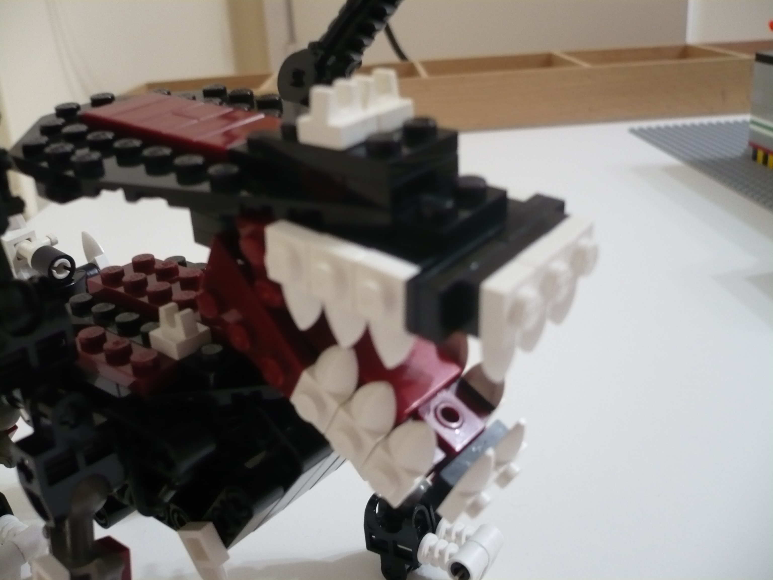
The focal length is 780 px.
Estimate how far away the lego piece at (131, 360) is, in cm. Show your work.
Opposite edges: (76, 335), (170, 376)
Physical size: about 1.9 cm
Size in pixels = sqrt((170 - 76)^2 + (376 - 335)^2) = 103 px
Depth = focal length * physical size / size in pixels = 780 * 1.9 / 103 = 14.4 cm
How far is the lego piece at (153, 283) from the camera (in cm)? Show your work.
Opposite edges: (87, 280), (198, 291)
Physical size: about 2.3 cm
Size in pixels = sqrt((198 - 87)^2 + (291 - 280)^2) = 112 px
Depth = focal length * physical size / size in pixels = 780 * 2.3 / 112 = 16.0 cm
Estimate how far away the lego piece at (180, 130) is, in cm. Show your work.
Opposite edges: (79, 114), (280, 123)
Physical size: about 3.5 cm
Size in pixels = sqrt((280 - 79)^2 + (123 - 114)^2) = 201 px
Depth = focal length * physical size / size in pixels = 780 * 3.5 / 201 = 13.6 cm
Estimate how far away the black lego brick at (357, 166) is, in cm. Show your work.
Opposite edges: (250, 157), (457, 139)
Physical size: about 3.1 cm
Size in pixels = sqrt((457 - 250)^2 + (157 - 139)^2) = 208 px
Depth = focal length * physical size / size in pixels = 780 * 3.1 / 208 = 11.6 cm
